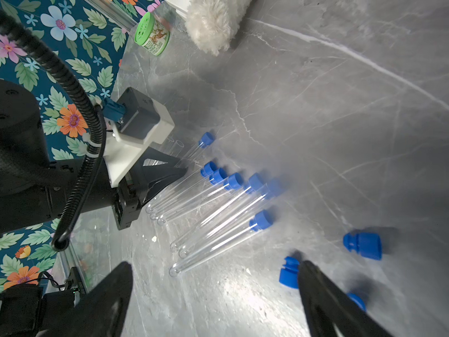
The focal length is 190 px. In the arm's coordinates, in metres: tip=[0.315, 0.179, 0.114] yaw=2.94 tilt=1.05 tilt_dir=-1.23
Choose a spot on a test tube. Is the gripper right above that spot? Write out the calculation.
Test tube: pixel (224, 188)
Spot straight below the gripper: (284, 262)
Offset right in the image ≈ -0.066 m
Offset up in the image ≈ 0.071 m
Image right, in the arm's axes = (cos(yaw), sin(yaw)) = (cos(2.94), sin(2.94)) = (-0.980, 0.200)
Image up, in the arm's axes = (-sin(yaw), cos(yaw)) = (-0.200, -0.980)
Move = offset right × image right + offset up × image up = -0.066 × (-0.980, 0.200) + 0.071 × (-0.200, -0.980) = (0.050, -0.083) m
New position = tip + move = (0.315, 0.179) + (0.050, -0.083) = (0.365, 0.096) m
Length of the move = √(0.050² + (-0.083)²) = 0.097 m
Lined up (within 0.02 m)? 0.097 ≥ 0.02, so no
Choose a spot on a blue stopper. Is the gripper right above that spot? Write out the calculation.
Blue stopper: pixel (364, 242)
Spot straight below the gripper: (284, 262)
Offset right in the image ≈ 0.057 m
Offset up in the image ≈ 0.014 m
Image right, in the arm's axes = (cos(yaw), sin(yaw)) = (cos(2.94), sin(2.94)) = (-0.980, 0.200)
Image up, in the arm's axes = (-sin(yaw), cos(yaw)) = (-0.200, -0.980)
Move = offset right × image right + offset up × image up = 0.057 × (-0.980, 0.200) + 0.014 × (-0.200, -0.980) = (-0.059, -0.002) m
New position = tip + move = (0.315, 0.179) + (-0.059, -0.002) = (0.256, 0.177) m
Length of the move = √((-0.059)² + (-0.002)²) = 0.059 m
Lined up (within 0.02 m)? 0.059 ≥ 0.02, so no
